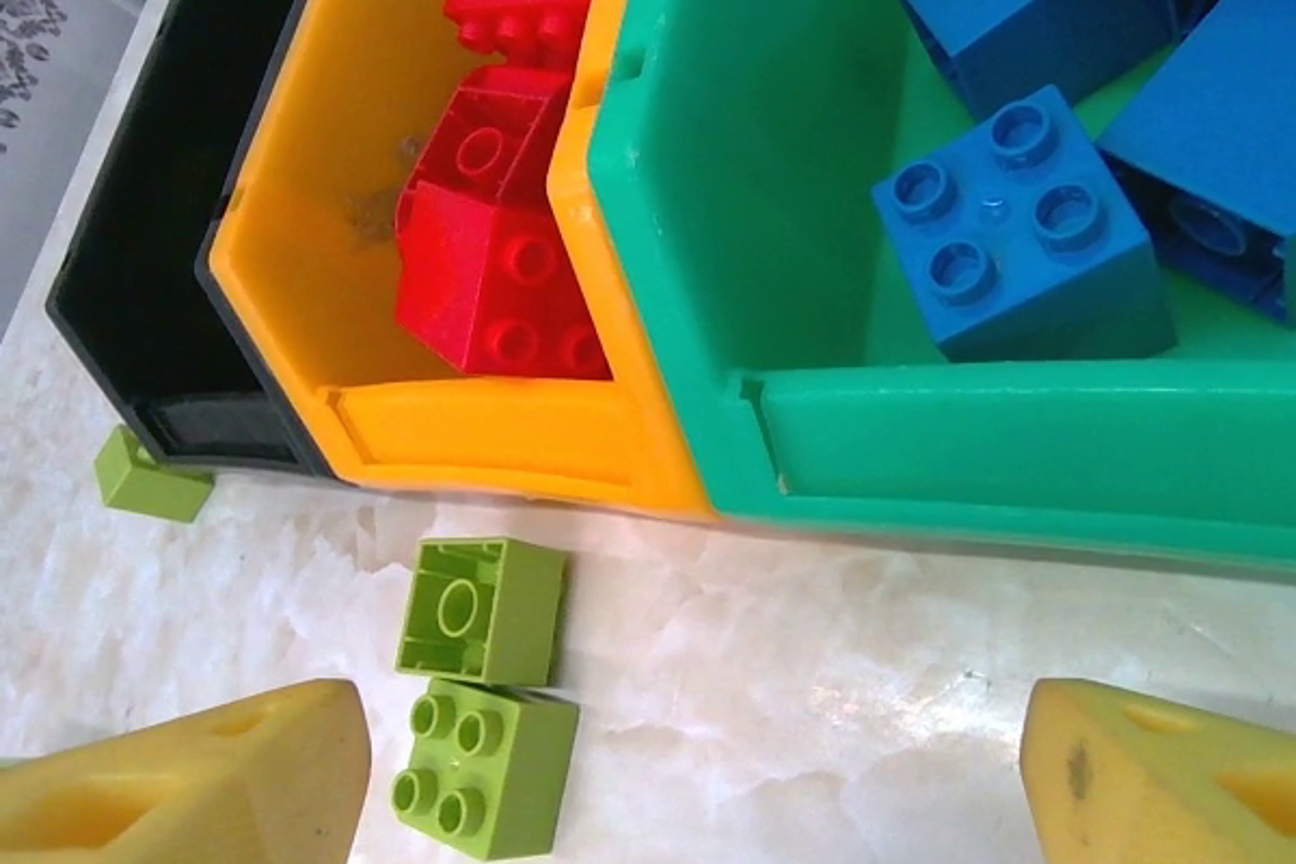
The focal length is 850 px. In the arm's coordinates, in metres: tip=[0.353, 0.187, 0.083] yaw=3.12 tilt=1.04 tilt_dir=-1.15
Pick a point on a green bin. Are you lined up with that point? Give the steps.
Green bin: at (1037, 459)
Spot straight below the gripper: (940, 749)
Gap right in the image: about 0.034 m
Gap up in the image: about 0.034 m
Image right, in the arm's axes = (cos(yaw), sin(yaw)) = (cos(3.12), sin(3.12)) = (-1.000, 0.022)
Image up, in the arm's axes = (-sin(yaw), cos(yaw)) = (-0.022, -1.000)
Move = gap right * image right + gap up * image up = 0.034 * (-1.000, 0.022) + 0.034 * (-0.022, -1.000) = (-0.035, -0.033) m
Goal = tip + move = (0.353, 0.187) + (-0.035, -0.033) = (0.318, 0.154) m
Distance to move = sqrt((-0.035)^2 + (-0.033)^2) = 0.048 m
Lined up (within 0.02 m)? 0.048 >= 0.02, so no
